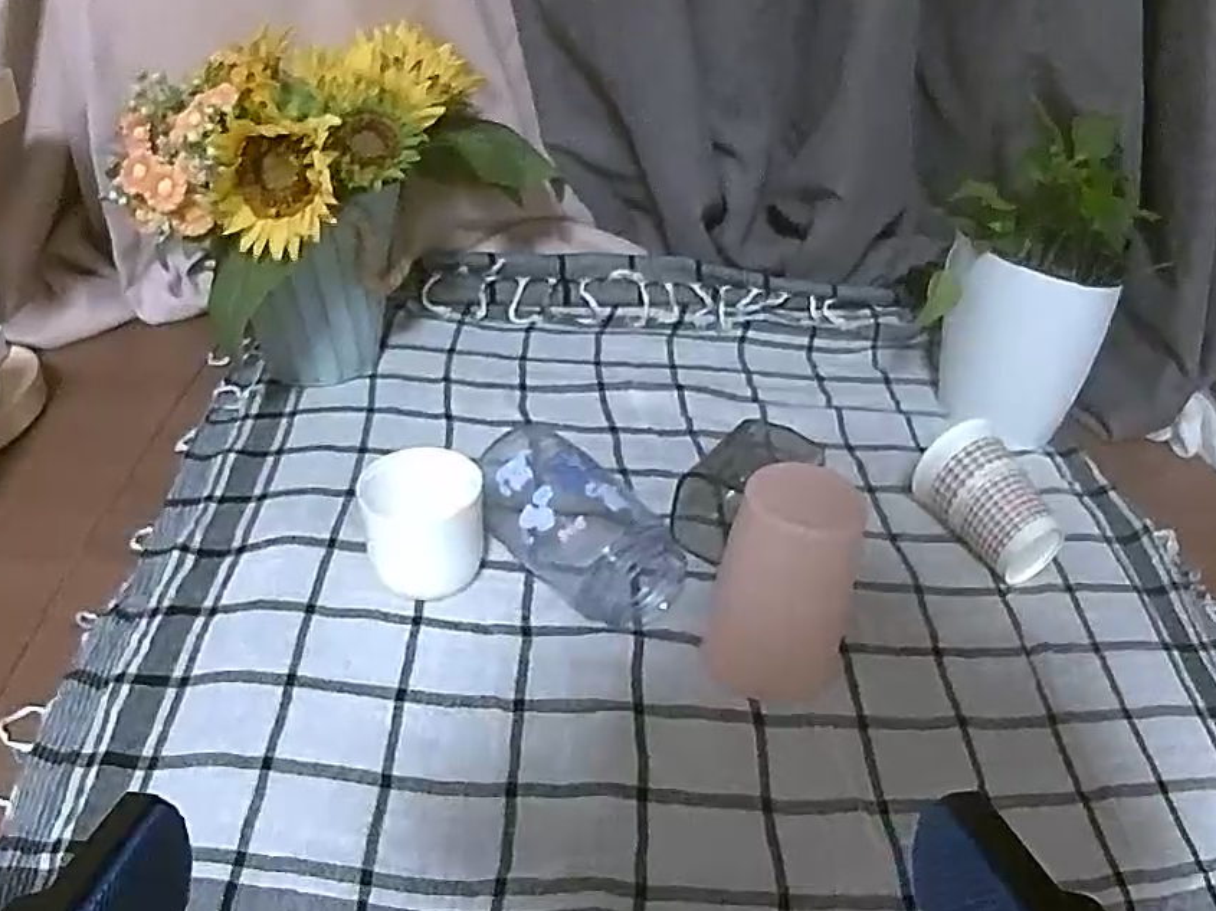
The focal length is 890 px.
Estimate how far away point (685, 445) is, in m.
0.619
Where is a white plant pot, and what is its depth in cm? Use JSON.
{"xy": [1028, 340], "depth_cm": 57.3}
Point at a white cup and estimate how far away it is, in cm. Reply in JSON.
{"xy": [420, 520], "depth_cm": 45.0}
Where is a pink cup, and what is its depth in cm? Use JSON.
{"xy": [783, 579], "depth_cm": 39.7}
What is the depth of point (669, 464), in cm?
60.2
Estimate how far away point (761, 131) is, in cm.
67.3
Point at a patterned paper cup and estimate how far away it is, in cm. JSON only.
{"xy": [989, 497], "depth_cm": 50.3}
